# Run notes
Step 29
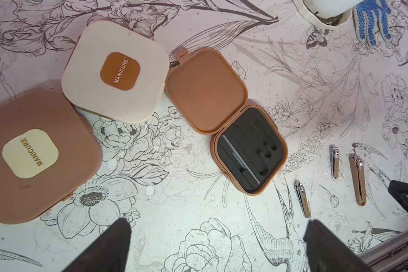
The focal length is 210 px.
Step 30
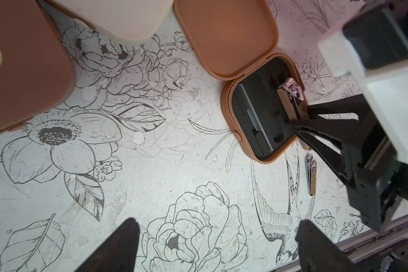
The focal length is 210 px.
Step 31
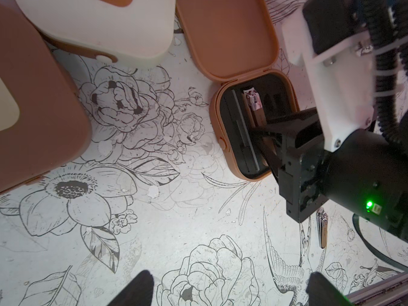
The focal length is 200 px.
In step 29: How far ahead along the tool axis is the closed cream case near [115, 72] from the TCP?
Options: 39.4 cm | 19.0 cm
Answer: 19.0 cm
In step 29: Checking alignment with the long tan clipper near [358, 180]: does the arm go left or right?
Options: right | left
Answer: right
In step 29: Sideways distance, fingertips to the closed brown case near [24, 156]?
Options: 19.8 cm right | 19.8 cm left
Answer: 19.8 cm left
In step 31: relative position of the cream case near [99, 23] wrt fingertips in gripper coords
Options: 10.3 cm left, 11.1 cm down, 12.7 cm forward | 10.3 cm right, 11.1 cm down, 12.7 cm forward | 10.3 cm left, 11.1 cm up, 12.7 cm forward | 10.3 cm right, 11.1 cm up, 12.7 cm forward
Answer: 10.3 cm left, 11.1 cm up, 12.7 cm forward
